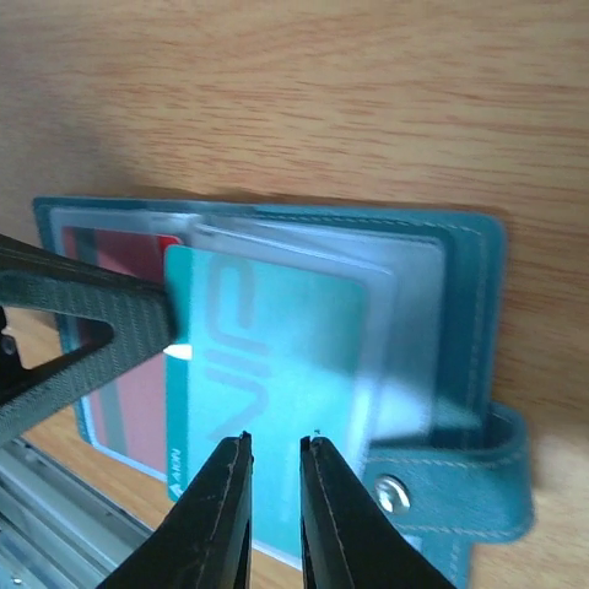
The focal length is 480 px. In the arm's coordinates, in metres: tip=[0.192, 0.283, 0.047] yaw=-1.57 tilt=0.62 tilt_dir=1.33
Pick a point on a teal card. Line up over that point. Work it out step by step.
Teal card: pixel (270, 356)
Going straight down, the gripper lands at: (336, 406)
Offset right in the picture ≈ -0.018 m
Offset up in the picture ≈ 0.009 m
Picture right, in the arm's axes = (cos(yaw), sin(yaw)) = (cos(-1.57), sin(-1.57)) = (0.001, -1.000)
Picture up, in the arm's axes = (-sin(yaw), cos(yaw)) = (1.000, 0.001)
Move = offset right · picture right + offset up · picture up = -0.018 · (0.001, -1.000) + 0.009 · (1.000, 0.001) = (0.009, 0.018) m
Target = tip + move = (0.192, 0.283) + (0.009, 0.018) = (0.201, 0.301) m
Length of the move = √(0.009² + 0.018²) = 0.02012 m
Lined up already (within 0.02 m)? 0.02012 ≥ 0.02, so no
